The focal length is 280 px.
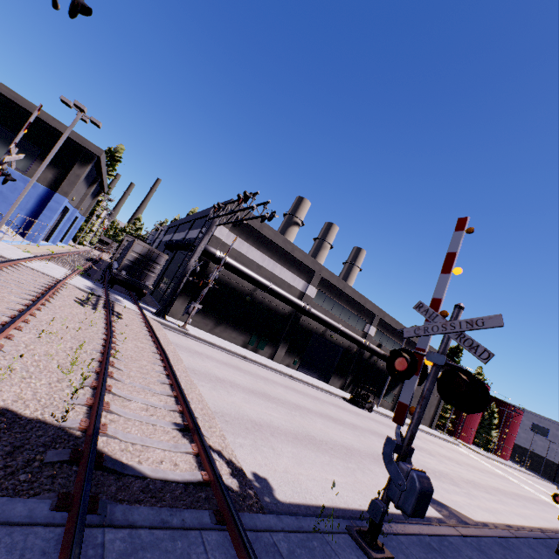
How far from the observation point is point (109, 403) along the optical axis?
5.71 metres

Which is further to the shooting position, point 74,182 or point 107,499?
point 74,182

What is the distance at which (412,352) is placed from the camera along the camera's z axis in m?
6.27

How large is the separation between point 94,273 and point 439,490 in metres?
29.8

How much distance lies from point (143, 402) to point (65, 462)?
2.98m

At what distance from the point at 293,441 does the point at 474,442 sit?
78.8 meters

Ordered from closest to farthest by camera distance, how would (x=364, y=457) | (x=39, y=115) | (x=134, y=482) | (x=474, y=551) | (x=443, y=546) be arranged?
(x=134, y=482)
(x=443, y=546)
(x=474, y=551)
(x=364, y=457)
(x=39, y=115)

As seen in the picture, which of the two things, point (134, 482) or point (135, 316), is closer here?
point (134, 482)

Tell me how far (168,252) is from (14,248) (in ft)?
64.1

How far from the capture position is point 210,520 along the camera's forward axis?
13.3 feet

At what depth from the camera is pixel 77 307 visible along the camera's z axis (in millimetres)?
12195

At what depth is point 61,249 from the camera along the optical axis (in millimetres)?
33156

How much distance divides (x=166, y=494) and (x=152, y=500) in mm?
289

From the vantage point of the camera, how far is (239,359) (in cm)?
2056

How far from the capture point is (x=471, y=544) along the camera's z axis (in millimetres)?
7871

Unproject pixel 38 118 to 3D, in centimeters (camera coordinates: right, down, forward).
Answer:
(-2125, -1423, 2469)

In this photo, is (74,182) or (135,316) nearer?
(135,316)

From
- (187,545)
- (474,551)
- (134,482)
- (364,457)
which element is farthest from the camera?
(364,457)

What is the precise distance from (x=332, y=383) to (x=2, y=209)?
36167 mm

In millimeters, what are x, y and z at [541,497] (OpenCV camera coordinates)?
(28333, 23525, 30172)

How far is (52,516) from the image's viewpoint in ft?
9.89

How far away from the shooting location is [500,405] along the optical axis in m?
66.4

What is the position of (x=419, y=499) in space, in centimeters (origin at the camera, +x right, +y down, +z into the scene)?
(250, 392, 499)
